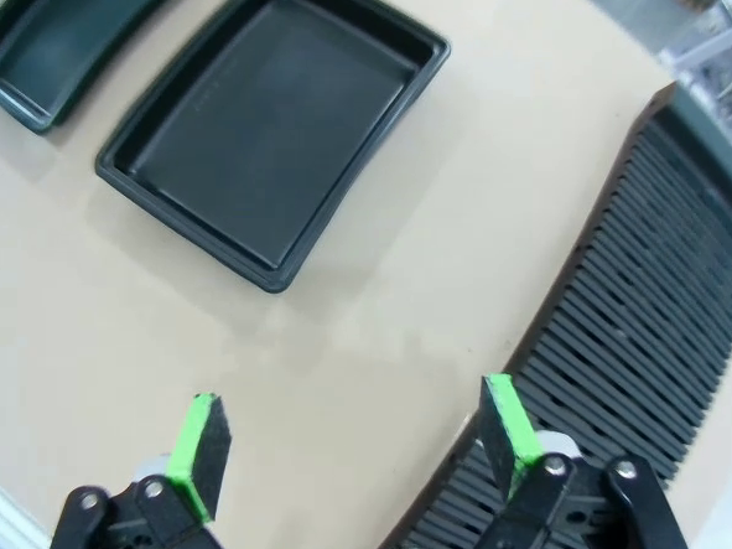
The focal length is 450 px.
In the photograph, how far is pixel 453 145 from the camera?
28.0cm

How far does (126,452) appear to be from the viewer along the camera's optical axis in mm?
236

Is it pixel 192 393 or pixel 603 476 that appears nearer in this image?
pixel 603 476

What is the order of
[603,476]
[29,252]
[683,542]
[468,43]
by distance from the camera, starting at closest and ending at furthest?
[683,542] → [603,476] → [29,252] → [468,43]

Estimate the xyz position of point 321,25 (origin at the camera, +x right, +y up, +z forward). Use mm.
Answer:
(-31, 170, 272)

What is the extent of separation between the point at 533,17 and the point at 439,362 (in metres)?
0.277

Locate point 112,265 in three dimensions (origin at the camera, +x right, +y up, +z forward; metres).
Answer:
(-0.155, 0.005, 0.244)

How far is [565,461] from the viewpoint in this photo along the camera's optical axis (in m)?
0.088

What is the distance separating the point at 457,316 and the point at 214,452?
0.186 meters

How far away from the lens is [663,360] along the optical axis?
0.271 meters

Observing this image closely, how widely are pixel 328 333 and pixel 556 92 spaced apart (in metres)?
0.241

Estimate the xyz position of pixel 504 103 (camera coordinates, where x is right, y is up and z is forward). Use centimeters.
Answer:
(9.7, 12.0, 28.9)

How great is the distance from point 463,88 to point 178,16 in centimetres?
20.8

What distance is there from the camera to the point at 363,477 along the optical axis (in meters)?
0.255

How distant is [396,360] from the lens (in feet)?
0.865

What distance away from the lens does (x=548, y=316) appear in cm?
26.3

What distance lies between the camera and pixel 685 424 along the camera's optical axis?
0.887 feet

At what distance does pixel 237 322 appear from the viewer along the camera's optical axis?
9.95 inches

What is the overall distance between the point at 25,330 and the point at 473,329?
0.960ft

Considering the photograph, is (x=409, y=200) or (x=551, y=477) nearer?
(x=551, y=477)

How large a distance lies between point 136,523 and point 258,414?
17.3 cm

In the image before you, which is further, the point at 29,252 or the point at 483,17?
the point at 483,17

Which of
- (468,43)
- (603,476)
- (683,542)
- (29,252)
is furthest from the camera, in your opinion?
(468,43)
